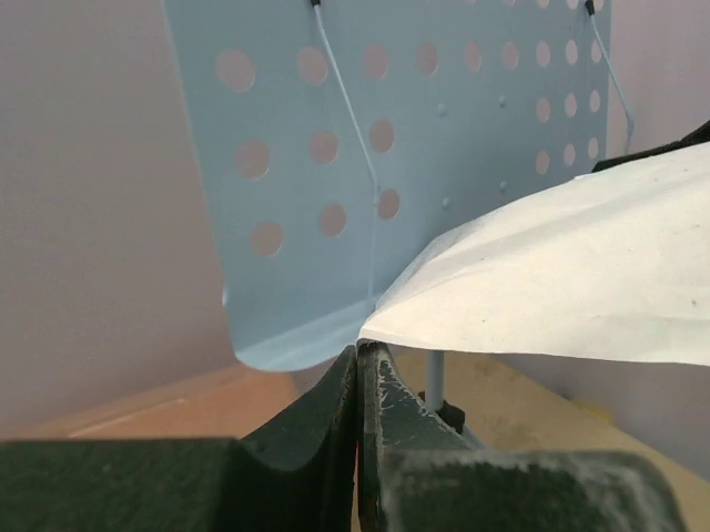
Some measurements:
Depth check: which is nearer the camera, the surface at (697, 439) or the surface at (369, 183)? Tell me briefly.
The nearer one is the surface at (369, 183).
What is the distance between the camera and the surface at (382, 104), in centimetres? Tell me briefly.
Maybe 28.9cm.
Camera distance of the surface at (49, 385), in centimetres? Tell me briefly.
Roughly 62.0cm.
I need to know which is nearer the camera, the surface at (296, 210) or the surface at (617, 72). Tell me briefly.
Going with the surface at (296, 210).
Estimate the camera's range to the surface at (141, 427). Answer in centimetres. Tell me briefly.
The surface at (141, 427) sits about 57.4cm away.
